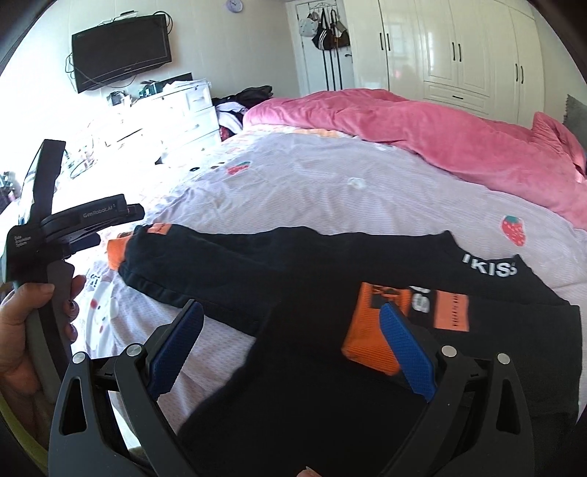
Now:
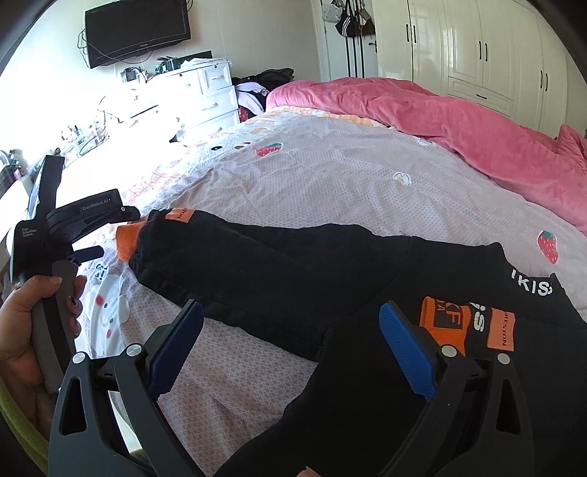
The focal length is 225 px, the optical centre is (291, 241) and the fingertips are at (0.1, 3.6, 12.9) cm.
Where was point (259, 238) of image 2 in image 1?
[222, 243]
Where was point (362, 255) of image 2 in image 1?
[306, 251]
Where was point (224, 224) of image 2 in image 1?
[195, 234]
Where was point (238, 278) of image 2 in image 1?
[203, 275]
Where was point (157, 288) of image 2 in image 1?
[140, 288]
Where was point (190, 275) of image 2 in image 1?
[166, 275]
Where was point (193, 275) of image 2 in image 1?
[168, 275]
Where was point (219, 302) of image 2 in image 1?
[187, 294]
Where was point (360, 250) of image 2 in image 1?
[306, 247]
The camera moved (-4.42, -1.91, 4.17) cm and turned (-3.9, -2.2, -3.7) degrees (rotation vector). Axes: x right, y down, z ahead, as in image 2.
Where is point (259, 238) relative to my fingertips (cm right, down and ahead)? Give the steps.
Same point in image 1: (222, 243)
Lens distortion: too large to triangulate
Depth by eye ≈ 25.5 cm
Right of the camera = (x - centre x) · depth / focal length = (259 - 291) · 25.5 / 225 = -3.6 cm
Down from the camera = (y - centre y) · depth / focal length = (238 - 241) · 25.5 / 225 = -0.3 cm
From the fingertips = (right, down, depth) - fingertips = (-3.6, -0.3, 25.5) - (0.1, 3.6, 12.9) = (-3.7, -3.9, 12.6) cm
If I closed now, would that point be between the fingertips? no
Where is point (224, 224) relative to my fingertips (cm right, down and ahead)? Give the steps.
Same point in image 1: (195, 234)
Lens distortion: too large to triangulate
Depth by eye ≈ 27.1 cm
Right of the camera ≈ -8.4 cm
Down from the camera ≈ -2.1 cm
From the fingertips = (right, down, depth) - fingertips = (-8.4, -2.1, 27.1) - (0.1, 3.6, 12.9) = (-8.5, -5.7, 14.2) cm
If I closed now, would that point be between the fingertips? no
